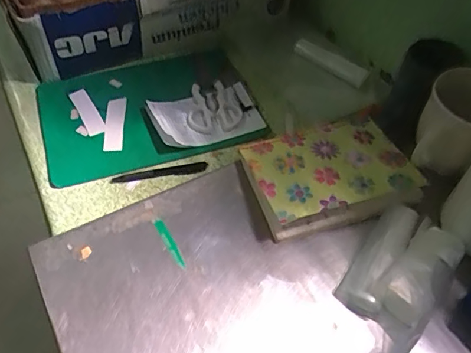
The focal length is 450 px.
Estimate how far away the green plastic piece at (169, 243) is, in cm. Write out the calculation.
Edges: (156, 219), (184, 268)
Physical span ≈ 6.6 cm
Span in the image = sqrt((184 - 156)^2 + (268 - 219)^2) = 56 px
Depth = focal length * physical span / span in the image = 450 * 6.6 / 56 = 53.0 cm
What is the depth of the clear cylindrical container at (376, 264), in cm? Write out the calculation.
Edges: (413, 209), (350, 310)
Physical span ≈ 13.5 cm
Span in the image = sqrt((413 - 350)^2 + (310 - 209)^2) = 119 px
Depth = focal length * physical span / span in the image = 450 * 13.5 / 119 = 51.1 cm
